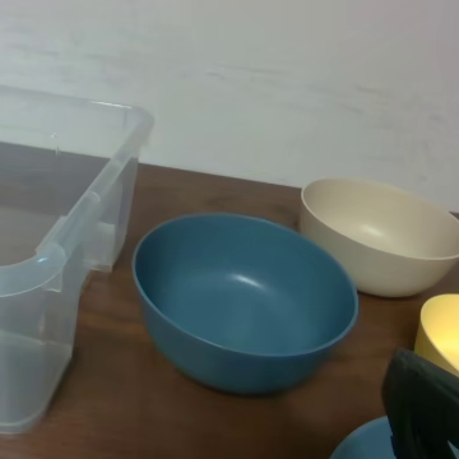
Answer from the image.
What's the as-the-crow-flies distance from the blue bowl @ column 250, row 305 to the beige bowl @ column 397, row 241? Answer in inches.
About 8.9 in
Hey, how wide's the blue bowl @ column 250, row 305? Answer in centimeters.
About 16.1 cm
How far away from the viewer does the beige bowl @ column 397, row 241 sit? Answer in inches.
About 18.9 in
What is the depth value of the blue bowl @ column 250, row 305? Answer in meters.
About 0.369 m
